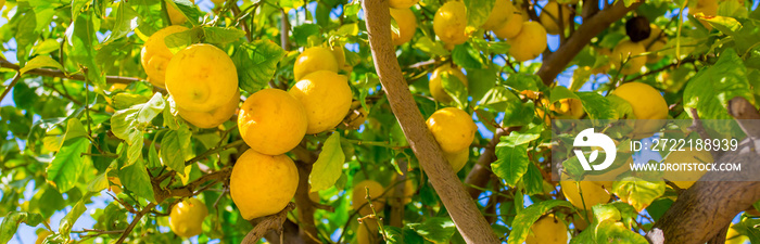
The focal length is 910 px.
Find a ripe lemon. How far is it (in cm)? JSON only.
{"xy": [201, 78], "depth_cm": 89.1}
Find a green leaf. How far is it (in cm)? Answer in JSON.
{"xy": [717, 88], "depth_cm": 89.3}
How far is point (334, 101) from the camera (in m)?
1.01
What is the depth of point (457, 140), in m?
1.05
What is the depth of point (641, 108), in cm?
114.0
